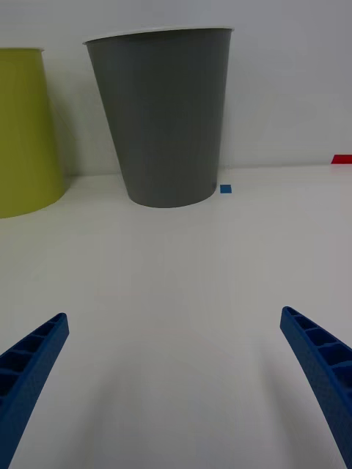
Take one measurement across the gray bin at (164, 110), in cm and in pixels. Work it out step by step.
Actual size ≈ 22.5 cm
Edge pixels: (158, 30), (171, 206)
Size in the image = √((171 - 158)² + (206 - 30)²) = 176 px
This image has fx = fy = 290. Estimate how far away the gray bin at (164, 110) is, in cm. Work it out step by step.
Depth = focal length × actual size / size in the image = 290 × 22.5 / 176 = 37.1 cm
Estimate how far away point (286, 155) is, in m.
0.566
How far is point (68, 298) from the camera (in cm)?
28.7
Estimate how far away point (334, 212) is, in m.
0.401
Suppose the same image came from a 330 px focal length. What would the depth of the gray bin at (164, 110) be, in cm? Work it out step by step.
Depth = focal length × actual size / size in the image = 330 × 22.5 / 176 = 42.2 cm
